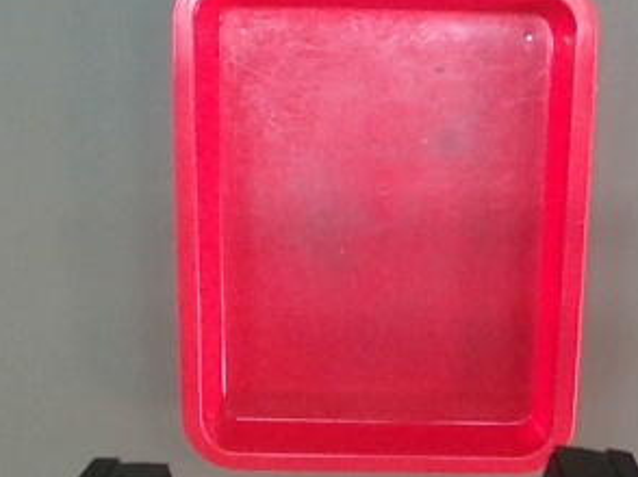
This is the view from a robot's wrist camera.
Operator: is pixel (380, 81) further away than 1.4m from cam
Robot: No
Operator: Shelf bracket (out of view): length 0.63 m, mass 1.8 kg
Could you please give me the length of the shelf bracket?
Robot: 0.63 m
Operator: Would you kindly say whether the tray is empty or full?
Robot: It is empty.
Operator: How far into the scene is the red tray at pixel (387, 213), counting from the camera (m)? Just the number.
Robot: 0.568
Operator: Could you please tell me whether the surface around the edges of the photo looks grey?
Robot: Yes, it looks grey.
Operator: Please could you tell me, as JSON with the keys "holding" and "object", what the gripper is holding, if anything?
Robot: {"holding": false, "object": null}
